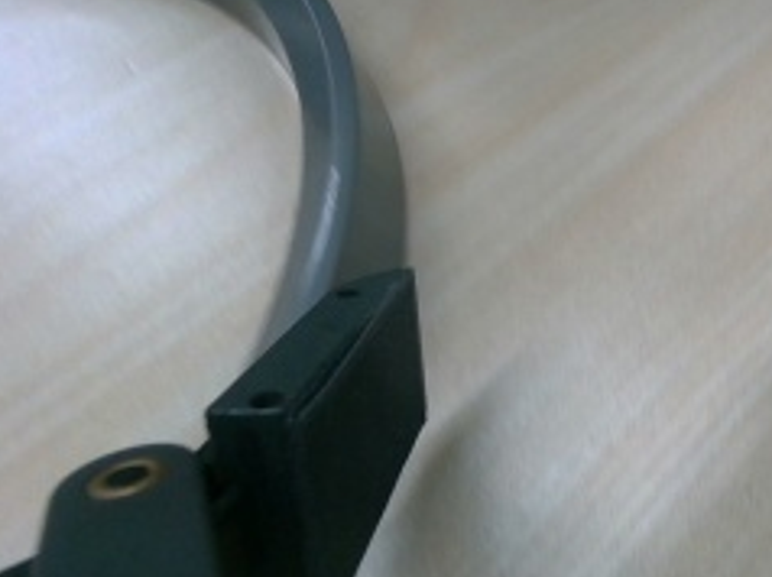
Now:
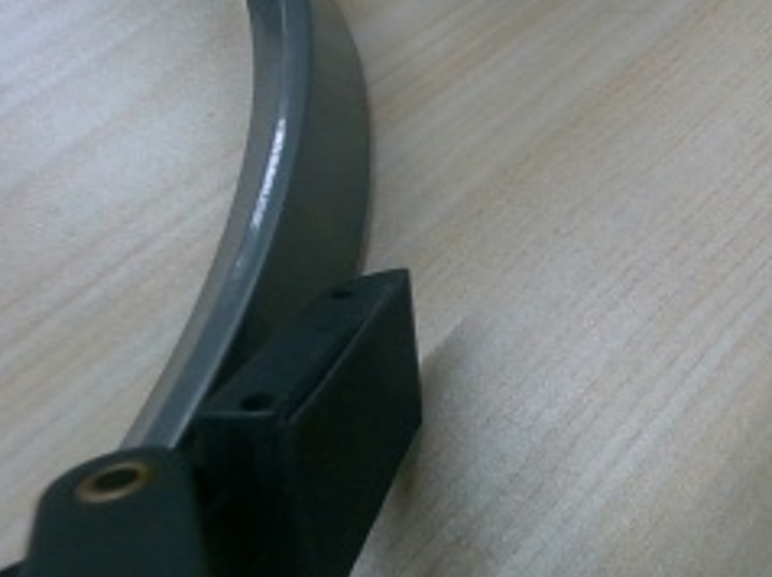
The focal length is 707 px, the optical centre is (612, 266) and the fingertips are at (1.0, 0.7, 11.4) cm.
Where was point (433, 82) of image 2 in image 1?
[464, 163]
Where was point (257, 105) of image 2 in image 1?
[306, 177]
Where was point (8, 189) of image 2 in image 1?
[67, 256]
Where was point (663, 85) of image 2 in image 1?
[677, 168]
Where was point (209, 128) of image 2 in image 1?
[256, 202]
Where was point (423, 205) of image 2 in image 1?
[452, 277]
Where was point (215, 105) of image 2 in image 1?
[262, 182]
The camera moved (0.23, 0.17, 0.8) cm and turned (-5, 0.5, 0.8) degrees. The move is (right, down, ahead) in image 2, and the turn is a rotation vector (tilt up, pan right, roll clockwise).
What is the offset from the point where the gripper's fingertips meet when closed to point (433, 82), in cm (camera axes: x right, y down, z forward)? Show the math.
Match in image 1: (464, 163)
Lens distortion: small
Without the rotation = (464, 163) rotated by (5, -0.5, -0.8) degrees = (453, 101)
Shift in x = 453 − 433 = 20 px
Pixels from centre = 453 − 612 = -159 px
Depth = (focal length × move right − pixels from centre × move ahead) / shift = (707 × 0.23 − (-159) × 0.8) / 20 = (162.61 − (-127.2)) / 20 = 289.81 / 20 = 14.5 cm
Right of the camera = (x − centre x) × depth / focal length = (433 − 612) × 14.5 / 707 = -3.7 cm
Down from the camera = (y − centre y) × depth / focal length = (82 − 266) × 14.5 / 707 = -3.8 cm
From the fingertips = (right, down, depth) − fingertips = (-3.7, -3.8, 14.5) − (1.0, 0.7, 11.4) = (-4.7, -4.5, 3.1) cm
Between the fingers? no
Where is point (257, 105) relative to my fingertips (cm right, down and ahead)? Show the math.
Match in image 1: (306, 177)
Lens distortion: small
Without the rotation = (306, 177) rotated by (5, -0.5, -0.8) degrees = (292, 117)
Shift in x = 292 − 257 = 35 px
Pixels from centre = 292 − 612 = -320 px
Depth = (focal length × move right − pixels from centre × move ahead) / shift = (707 × 0.23 − (-320) × 0.8) / 35 = (162.61 − (-256)) / 35 = 418.61 / 35 = 12.0 cm
Right of the camera = (x − centre x) × depth / focal length = (257 − 612) × 12.0 / 707 = -6.0 cm
Down from the camera = (y − centre y) × depth / focal length = (105 − 266) × 12.0 / 707 = -2.7 cm
From the fingertips = (right, down, depth) − fingertips = (-6.0, -2.7, 12.0) − (1.0, 0.7, 11.4) = (-7.0, -3.4, 0.6) cm
Between the fingers? no
